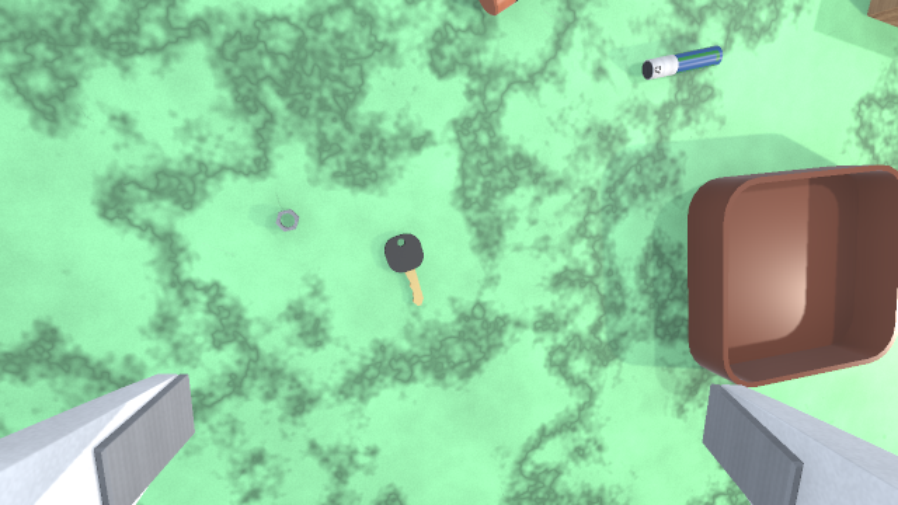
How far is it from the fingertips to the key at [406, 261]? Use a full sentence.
The straight-line distance between the gripper tips and the key at [406, 261] is 157 mm.
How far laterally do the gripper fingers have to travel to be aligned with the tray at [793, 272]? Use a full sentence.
Centering the tool tip on the tray at [793, 272] calls for a sideways translation of 215 mm to the right.
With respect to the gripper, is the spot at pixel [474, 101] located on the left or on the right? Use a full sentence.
To bring the tool in line with the spot at pixel [474, 101], nudge it right.
